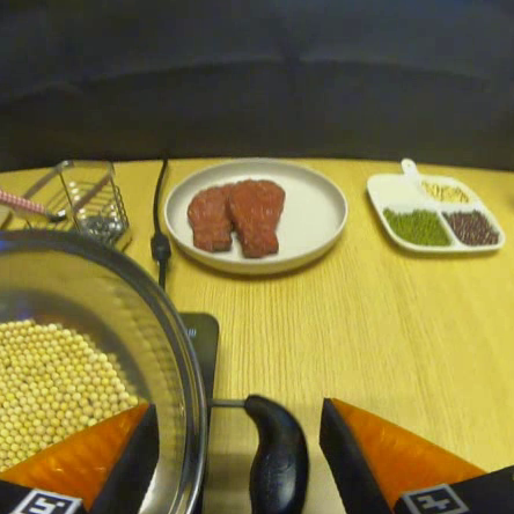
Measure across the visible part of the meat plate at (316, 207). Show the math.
Actual size ≈ 20.9 cm
Edge pixels: (162, 217), (346, 217)
Apparent size = 346 − 162 = 184 px
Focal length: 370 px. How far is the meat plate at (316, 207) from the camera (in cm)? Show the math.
Depth = focal length × actual size ÷ apparent size = 370 × 20.9 ÷ 184 = 42.0 cm
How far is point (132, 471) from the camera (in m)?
0.098
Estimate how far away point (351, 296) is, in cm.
34.0
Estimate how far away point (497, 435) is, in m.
0.207
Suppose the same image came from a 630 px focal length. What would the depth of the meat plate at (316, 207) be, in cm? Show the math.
Depth = focal length × actual size ÷ apparent size = 630 × 20.9 ÷ 184 = 71.6 cm
